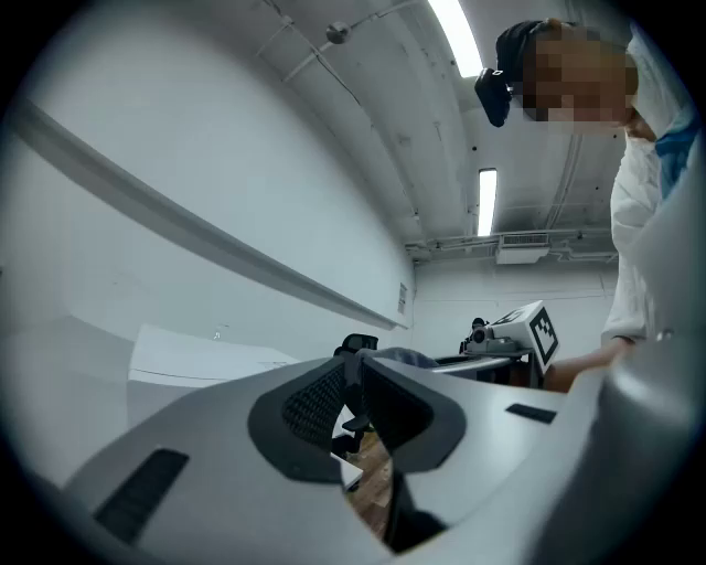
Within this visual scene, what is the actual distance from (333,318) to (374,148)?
79.68 inches

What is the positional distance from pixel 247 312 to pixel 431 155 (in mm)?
2585

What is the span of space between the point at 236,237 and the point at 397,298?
8.278ft

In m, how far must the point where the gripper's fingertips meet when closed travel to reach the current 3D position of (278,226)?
1.169

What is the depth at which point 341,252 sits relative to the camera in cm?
161.9

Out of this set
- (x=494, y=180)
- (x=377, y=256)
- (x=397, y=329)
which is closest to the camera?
(x=494, y=180)

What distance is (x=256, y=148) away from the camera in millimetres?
877

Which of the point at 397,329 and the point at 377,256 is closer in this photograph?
the point at 377,256

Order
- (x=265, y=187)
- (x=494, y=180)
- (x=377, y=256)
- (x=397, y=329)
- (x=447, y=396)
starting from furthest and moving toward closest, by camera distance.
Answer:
(x=397, y=329), (x=377, y=256), (x=494, y=180), (x=265, y=187), (x=447, y=396)

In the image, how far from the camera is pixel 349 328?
1.922 metres

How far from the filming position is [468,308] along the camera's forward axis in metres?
3.002

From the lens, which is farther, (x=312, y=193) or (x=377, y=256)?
(x=377, y=256)

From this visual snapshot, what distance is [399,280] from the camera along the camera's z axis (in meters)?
2.936

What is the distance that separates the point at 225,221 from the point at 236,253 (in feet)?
0.812

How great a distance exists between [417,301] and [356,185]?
274.1 centimetres

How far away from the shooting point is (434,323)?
323.4 centimetres

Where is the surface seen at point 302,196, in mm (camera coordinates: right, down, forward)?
(-410, -676, 1235)

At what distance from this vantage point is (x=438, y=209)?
2.493m

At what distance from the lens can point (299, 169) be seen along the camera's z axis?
1.194 meters

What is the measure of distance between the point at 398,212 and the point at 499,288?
263.6 centimetres

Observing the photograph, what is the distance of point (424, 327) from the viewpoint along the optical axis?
331.0 cm

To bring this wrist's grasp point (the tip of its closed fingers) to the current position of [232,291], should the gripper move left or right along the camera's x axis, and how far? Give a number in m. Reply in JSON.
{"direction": "left", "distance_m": 0.788}

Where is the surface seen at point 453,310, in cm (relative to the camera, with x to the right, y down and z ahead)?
(208.9, 63.2, 313.3)

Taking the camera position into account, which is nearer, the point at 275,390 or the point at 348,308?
the point at 275,390

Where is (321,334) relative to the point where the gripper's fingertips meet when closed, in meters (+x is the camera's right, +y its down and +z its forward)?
(-0.319, 0.480, 1.454)

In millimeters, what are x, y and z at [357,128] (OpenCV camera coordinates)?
(50, -1684, 1466)

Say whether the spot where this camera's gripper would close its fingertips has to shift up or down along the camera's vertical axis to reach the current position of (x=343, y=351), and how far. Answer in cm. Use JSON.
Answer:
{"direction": "down", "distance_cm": 58.7}
